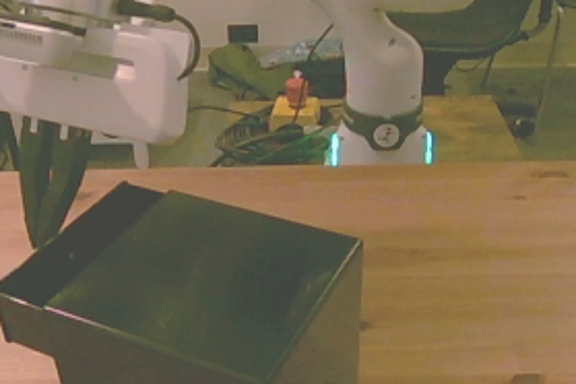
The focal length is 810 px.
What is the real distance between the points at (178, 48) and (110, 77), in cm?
5.2
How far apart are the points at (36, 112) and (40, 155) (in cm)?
3.2
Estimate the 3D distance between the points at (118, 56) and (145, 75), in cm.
2.7
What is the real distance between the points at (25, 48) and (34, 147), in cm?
7.3
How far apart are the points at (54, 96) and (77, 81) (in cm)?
2.2
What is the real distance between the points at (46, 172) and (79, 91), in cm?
6.9
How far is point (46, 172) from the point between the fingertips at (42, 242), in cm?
5.8
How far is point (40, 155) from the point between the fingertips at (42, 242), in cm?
6.8
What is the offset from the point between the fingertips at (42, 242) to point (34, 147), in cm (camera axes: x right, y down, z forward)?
-0.1, -7.2, -1.9
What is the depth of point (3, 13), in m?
0.581
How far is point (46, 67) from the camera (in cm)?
58.5
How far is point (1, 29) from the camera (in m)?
0.596
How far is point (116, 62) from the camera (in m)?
0.566
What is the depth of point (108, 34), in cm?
56.3
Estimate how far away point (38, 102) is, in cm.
59.0
